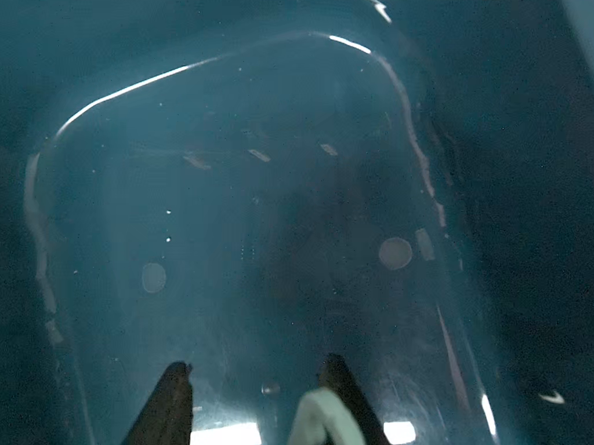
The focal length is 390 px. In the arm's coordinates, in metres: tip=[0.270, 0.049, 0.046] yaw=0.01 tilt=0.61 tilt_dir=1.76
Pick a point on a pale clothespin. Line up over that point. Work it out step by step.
Pale clothespin: pixel (322, 443)
Going straight down, the gripper lands at: (278, 352)
Error right in the picture ≈ 0.011 m
Error up in the picture ≈ -0.001 m
Picture right, in the arm's axes = (cos(yaw), sin(yaw)) = (cos(0.01), sin(0.01)) = (1.000, 0.010)
Picture up, in the arm's axes = (-sin(yaw), cos(yaw)) = (-0.010, 1.000)
Move = error right × picture right + error up × picture up = 0.011 × (1.000, 0.010) + (-0.001) × (-0.010, 1.000) = (0.011, -0.001) m
Target = tip + move = (0.270, 0.049) + (0.011, -0.001) = (0.281, 0.048) m
Length of the move = √(0.011² + (-0.001)²) = 0.011 m
Already lined up (within 0.02 m)? 0.011 < 0.02, so yes
